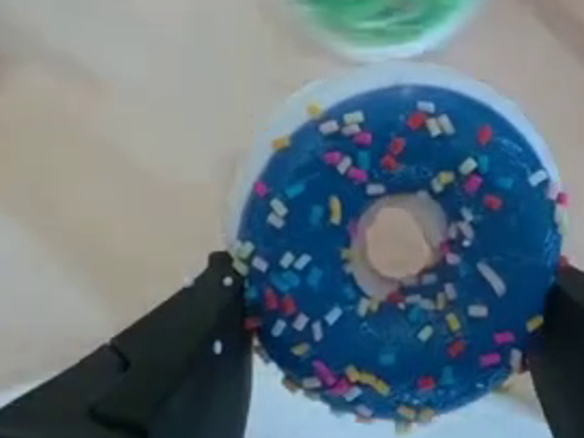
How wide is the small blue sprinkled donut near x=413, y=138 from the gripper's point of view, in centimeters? Looks like 4.4 centimeters.
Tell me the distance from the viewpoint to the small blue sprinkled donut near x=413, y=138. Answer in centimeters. That's 9.0 centimeters.
